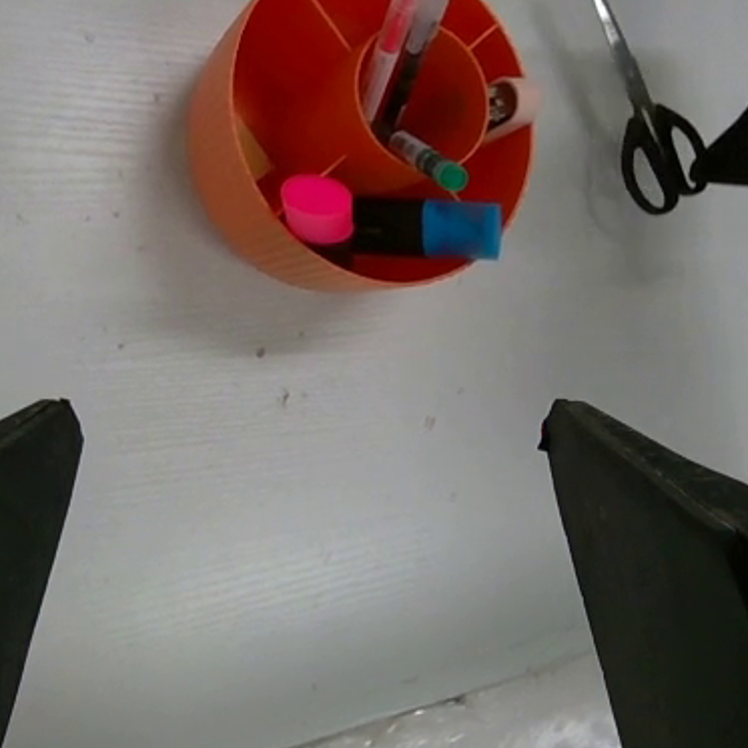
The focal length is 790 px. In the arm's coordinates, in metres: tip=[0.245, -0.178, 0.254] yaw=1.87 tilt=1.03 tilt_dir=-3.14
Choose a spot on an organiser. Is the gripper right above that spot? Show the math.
Organiser: at (277, 113)
Going straight down, the gripper lands at: (109, 400)
Offset right in the image ≈ 0.068 m
Offset up in the image ≈ 0.134 m
Image right, in the arm's axes = (cos(yaw), sin(yaw)) = (cos(1.87), sin(1.87)) = (-0.295, 0.956)
Image up, in the arm's axes = (-sin(yaw), cos(yaw)) = (-0.956, -0.295)
Move = offset right × image right + offset up × image up = 0.068 × (-0.295, 0.956) + 0.134 × (-0.956, -0.295) = (-0.148, 0.025) m
New position = tip + move = (0.245, -0.178) + (-0.148, 0.025) = (0.097, -0.153) m
Length of the move = √((-0.148)² + 0.025²) = 0.150 m
Lined up (within 0.02 m)? 0.150 ≥ 0.02, so no
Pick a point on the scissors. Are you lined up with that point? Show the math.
Scissors: at (650, 129)
Going straight down, the gripper lands at: (109, 400)
Offset right in the image ≈ 0.333 m
Offset up in the image ≈ 0.168 m
Image right, in the arm's axes = (cos(yaw), sin(yaw)) = (cos(1.87), sin(1.87)) = (-0.295, 0.956)
Image up, in the arm's axes = (-sin(yaw), cos(yaw)) = (-0.956, -0.295)
Move = offset right × image right + offset up × image up = 0.333 × (-0.295, 0.956) + 0.168 × (-0.956, -0.295) = (-0.259, 0.269) m
New position = tip + move = (0.245, -0.178) + (-0.259, 0.269) = (-0.014, 0.091) m
Length of the move = √((-0.259)² + 0.269²) = 0.373 m
Lined up (within 0.02 m)? 0.373 ≥ 0.02, so no
